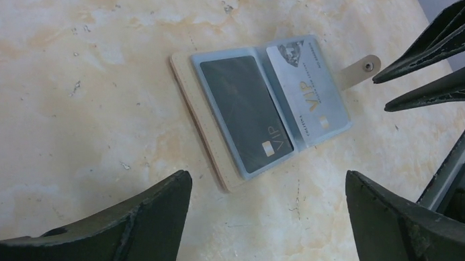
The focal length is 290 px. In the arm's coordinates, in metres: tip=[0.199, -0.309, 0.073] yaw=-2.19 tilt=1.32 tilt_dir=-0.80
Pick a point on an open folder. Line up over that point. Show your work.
Open folder: pixel (207, 122)
Where the gripper would land: (215, 197)
Gap right in the image ~ -0.013 m
Gap up in the image ~ 0.048 m
Image right, in the arm's axes = (cos(yaw), sin(yaw)) = (cos(-2.19), sin(-2.19)) = (-0.580, -0.814)
Image up, in the arm's axes = (-sin(yaw), cos(yaw)) = (0.814, -0.580)
Move = gap right * image right + gap up * image up = -0.013 * (-0.580, -0.814) + 0.048 * (0.814, -0.580) = (0.047, -0.017) m
New position = tip + move = (0.199, -0.309) + (0.047, -0.017) = (0.246, -0.326) m
Length of the move = sqrt(0.047**2 + (-0.017)**2) = 0.050 m
Lined up before the move (within 0.02 m)? 0.050 >= 0.02, so no
